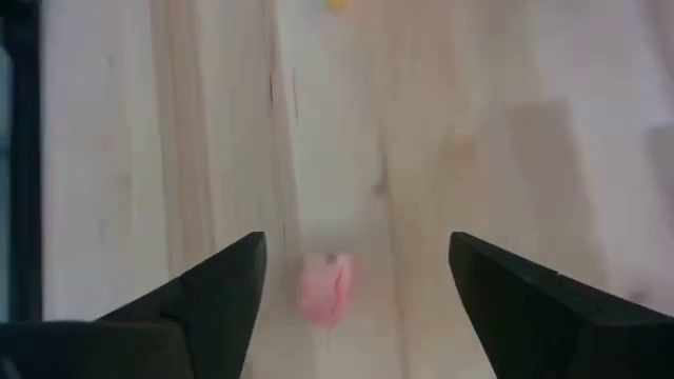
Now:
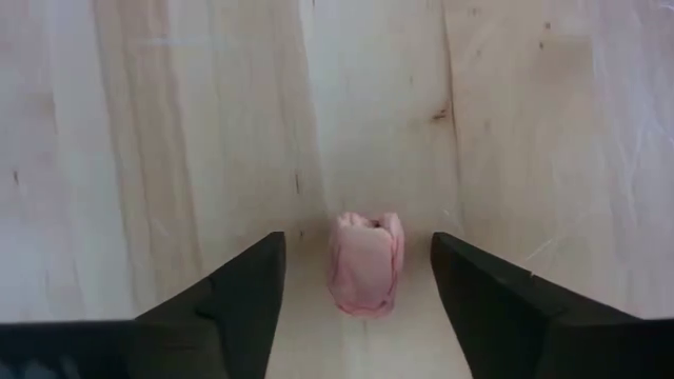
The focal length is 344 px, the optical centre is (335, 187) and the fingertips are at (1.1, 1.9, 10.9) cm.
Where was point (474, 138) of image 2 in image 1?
[402, 204]
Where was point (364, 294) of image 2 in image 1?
[320, 306]
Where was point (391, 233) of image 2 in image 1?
[336, 266]
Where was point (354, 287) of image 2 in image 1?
[312, 302]
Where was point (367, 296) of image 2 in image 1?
[321, 308]
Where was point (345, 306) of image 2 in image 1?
[306, 315]
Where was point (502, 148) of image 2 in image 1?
[421, 212]
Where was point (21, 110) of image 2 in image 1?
[107, 182]
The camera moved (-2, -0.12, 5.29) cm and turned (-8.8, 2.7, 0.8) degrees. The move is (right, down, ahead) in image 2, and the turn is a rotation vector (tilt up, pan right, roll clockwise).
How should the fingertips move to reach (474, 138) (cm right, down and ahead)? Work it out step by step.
Match in image 1: (402, 204)
Lens distortion: small
Without the rotation = (402, 204) rotated by (8.8, -2.7, -0.8) degrees = (385, 150)
Parallax in x = 385 - 474 = -89 px
Pixels from centre = 385 - 335 = 50 px
Depth = (focal length * move right - pixels from centre * move ahead) / parallax = (344 * (-2) - 50 * 5.29) / (-89) = (-688 - 264.5) / (-89) = -952.5 / (-89) = 10.7 cm
Right of the camera = (x - centre x) * depth / focal length = (474 - 335) * 10.7 / 344 = 4.3 cm
Down from the camera = (y - centre y) * depth / focal length = (138 - 187) * 10.7 / 344 = -1.5 cm
Offset = (right, down, depth) - fingertips = (4.3, -1.5, 10.7) - (1.1, 1.9, 10.9) = (3.2, -3.4, -0.2) cm
Between the fingers? no
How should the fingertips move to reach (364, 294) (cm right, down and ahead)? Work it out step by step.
Match in image 1: (320, 306)
Lens distortion: small
Without the rotation = (320, 306) rotated by (8.8, -2.7, -0.8) degrees = (306, 250)
Parallax in x = 306 - 364 = -58 px
Pixels from centre = 306 - 335 = -29 px
Depth = (focal length * move right - pixels from centre * move ahead) / parallax = (344 * (-2) - (-29) * 5.29) / (-58) = (-688 - (-153.41)) / (-58) = -534.59 / (-58) = 9.2 cm
Right of the camera = (x - centre x) * depth / focal length = (364 - 335) * 9.2 / 344 = 0.8 cm
Down from the camera = (y - centre y) * depth / focal length = (294 - 187) * 9.2 / 344 = 2.9 cm
Offset = (right, down, depth) - fingertips = (0.8, 2.9, 9.2) - (1.1, 1.9, 10.9) = (-0.3, 1.0, -1.7) cm
Between the fingers? yes
